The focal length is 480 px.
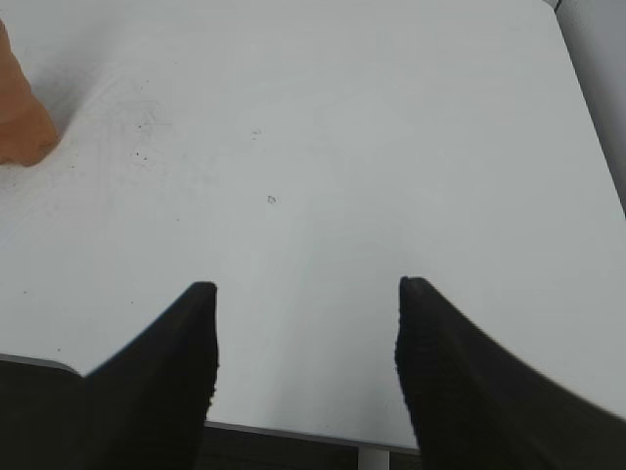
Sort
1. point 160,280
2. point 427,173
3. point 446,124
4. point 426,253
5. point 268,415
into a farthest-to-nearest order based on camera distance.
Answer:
point 446,124 > point 427,173 > point 426,253 > point 160,280 > point 268,415

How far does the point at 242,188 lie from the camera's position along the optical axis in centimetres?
42.5

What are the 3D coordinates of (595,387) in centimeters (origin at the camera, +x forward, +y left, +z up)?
(34.0, -19.7, -11.9)

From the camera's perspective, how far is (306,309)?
1.182 ft

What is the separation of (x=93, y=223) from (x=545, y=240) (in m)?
0.378

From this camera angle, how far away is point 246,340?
343 millimetres

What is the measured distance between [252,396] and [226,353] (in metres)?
0.035

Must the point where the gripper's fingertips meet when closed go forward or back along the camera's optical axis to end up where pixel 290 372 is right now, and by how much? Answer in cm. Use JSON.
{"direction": "forward", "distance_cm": 21.1}

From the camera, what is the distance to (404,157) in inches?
18.19

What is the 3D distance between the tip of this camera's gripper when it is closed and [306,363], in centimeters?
22.8

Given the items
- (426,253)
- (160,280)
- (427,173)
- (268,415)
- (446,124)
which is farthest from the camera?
(446,124)

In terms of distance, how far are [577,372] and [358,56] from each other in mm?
386

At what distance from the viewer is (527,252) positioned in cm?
40.5

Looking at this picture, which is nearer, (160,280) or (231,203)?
(160,280)

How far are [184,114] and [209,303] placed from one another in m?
0.403

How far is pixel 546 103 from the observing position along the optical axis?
524 millimetres

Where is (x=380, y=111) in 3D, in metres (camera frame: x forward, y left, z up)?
(0.500, -0.068, 0.110)

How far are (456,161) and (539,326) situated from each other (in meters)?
0.172

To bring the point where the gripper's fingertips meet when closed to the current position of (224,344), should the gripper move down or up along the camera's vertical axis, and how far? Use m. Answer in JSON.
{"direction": "down", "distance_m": 0.064}

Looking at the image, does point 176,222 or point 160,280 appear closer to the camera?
point 160,280

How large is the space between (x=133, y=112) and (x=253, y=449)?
327 mm

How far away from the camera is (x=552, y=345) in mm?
357

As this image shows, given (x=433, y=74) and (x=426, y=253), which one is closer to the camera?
(x=426, y=253)

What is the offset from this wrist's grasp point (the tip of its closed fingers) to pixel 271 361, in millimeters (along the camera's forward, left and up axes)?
(214, 29, -75)

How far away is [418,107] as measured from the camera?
507mm

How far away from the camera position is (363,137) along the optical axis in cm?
47.5

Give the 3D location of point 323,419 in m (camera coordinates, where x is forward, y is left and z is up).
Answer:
(0.315, -0.005, -0.132)
